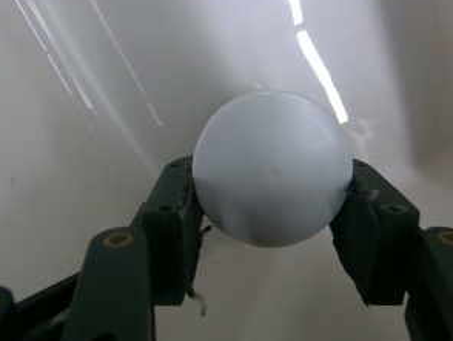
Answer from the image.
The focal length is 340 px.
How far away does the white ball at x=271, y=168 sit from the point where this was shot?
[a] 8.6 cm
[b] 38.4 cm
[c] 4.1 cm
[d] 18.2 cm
a
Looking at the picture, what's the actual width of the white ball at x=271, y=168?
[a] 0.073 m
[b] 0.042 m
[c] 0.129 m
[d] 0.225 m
b
